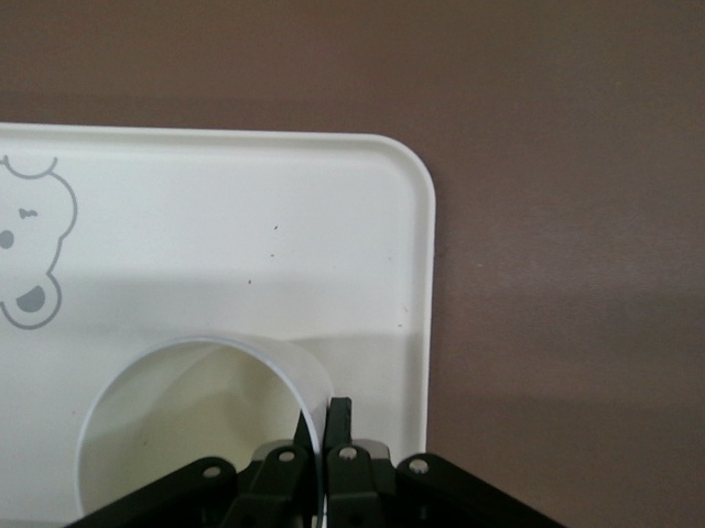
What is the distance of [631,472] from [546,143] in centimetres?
16.9

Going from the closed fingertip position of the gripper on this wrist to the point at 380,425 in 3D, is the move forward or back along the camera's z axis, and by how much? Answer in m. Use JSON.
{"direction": "forward", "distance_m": 0.047}

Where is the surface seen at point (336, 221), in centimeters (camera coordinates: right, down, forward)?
(-0.9, -2.2, 21.6)

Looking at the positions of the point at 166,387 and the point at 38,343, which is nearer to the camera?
the point at 166,387

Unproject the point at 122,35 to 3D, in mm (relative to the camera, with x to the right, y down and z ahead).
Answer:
(-125, -124, 227)

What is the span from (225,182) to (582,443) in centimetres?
22.3

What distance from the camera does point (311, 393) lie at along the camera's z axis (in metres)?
0.148

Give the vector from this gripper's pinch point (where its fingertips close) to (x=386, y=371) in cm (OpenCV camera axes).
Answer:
(2.6, -0.7, 4.8)

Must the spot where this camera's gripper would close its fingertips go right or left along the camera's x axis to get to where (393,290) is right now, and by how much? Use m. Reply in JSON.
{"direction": "right", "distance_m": 0.030}

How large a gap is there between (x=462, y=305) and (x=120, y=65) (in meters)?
0.220

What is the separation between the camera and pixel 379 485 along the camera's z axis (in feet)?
0.349

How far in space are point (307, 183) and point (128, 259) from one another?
0.331 ft

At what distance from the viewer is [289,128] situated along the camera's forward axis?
0.728ft

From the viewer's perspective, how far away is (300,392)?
0.129 m

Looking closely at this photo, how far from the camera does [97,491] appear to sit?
0.143 meters

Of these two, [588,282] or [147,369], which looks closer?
[147,369]

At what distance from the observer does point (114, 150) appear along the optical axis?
8.71 inches

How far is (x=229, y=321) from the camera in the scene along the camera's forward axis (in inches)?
8.50

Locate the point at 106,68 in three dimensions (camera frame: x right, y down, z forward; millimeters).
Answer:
(-133, -106, 226)

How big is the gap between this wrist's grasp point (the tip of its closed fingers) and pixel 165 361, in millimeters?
69

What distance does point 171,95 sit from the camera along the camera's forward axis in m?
0.224

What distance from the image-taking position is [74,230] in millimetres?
221

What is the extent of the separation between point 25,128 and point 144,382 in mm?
153

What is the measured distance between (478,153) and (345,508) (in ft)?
0.595

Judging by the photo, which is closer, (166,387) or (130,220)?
(166,387)
